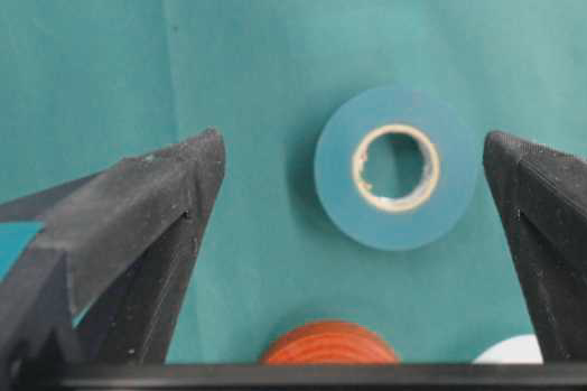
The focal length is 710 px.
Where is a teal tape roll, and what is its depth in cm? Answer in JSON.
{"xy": [404, 223], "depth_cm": 31.1}
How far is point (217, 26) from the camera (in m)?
0.321
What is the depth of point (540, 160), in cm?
13.7
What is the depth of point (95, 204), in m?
0.109
